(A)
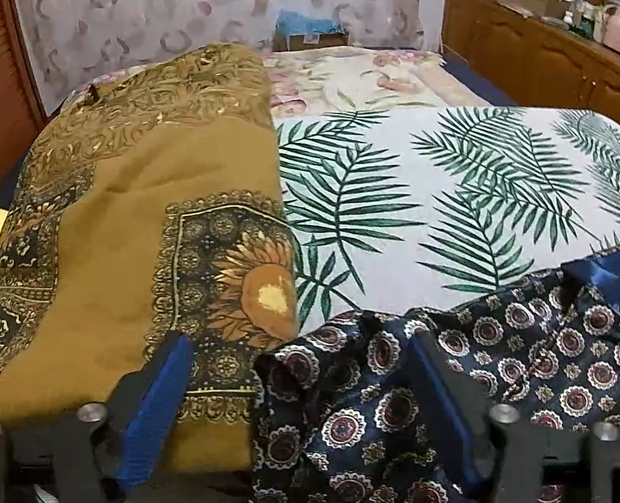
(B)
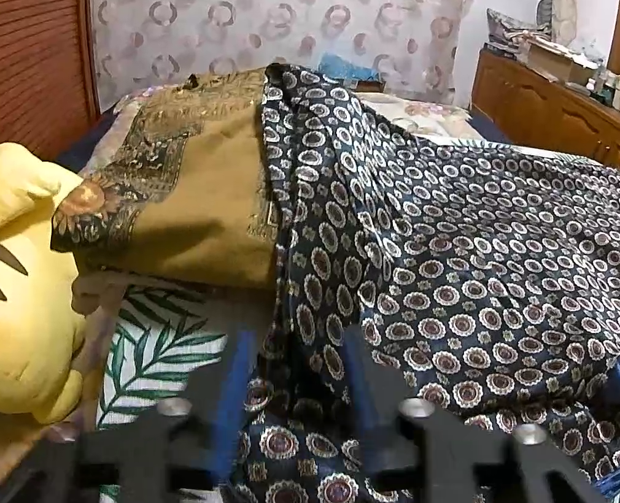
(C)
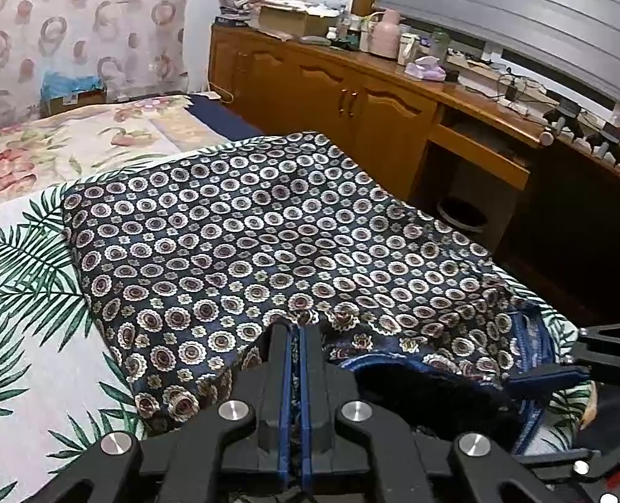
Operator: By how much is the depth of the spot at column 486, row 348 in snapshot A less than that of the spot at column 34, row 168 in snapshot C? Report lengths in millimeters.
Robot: 674
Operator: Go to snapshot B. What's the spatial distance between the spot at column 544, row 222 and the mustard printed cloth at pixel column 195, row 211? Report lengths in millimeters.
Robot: 318
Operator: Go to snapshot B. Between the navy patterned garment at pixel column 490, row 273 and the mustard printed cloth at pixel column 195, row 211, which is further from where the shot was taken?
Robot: navy patterned garment
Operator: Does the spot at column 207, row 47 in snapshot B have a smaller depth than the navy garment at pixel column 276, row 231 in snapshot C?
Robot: No
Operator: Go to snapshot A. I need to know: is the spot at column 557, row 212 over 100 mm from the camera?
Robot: Yes
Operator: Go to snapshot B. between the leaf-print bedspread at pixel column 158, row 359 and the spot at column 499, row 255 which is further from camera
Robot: spot at column 499, row 255
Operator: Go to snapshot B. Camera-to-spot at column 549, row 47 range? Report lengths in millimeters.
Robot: 1473
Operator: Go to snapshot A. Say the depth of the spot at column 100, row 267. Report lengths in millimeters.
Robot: 145
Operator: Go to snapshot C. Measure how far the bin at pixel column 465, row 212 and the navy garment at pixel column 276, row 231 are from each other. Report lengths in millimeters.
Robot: 1581
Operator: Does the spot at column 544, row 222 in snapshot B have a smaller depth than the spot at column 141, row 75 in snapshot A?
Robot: No
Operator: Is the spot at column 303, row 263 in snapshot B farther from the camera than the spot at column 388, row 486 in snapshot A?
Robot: Yes
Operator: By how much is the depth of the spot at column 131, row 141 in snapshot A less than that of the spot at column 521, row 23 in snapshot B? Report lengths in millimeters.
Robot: 1636
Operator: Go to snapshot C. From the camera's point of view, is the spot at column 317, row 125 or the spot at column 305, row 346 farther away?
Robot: spot at column 317, row 125
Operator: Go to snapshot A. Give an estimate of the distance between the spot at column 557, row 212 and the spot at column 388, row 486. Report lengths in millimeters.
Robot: 241
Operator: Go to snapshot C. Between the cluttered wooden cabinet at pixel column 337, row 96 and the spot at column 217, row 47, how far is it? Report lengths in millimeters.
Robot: 993
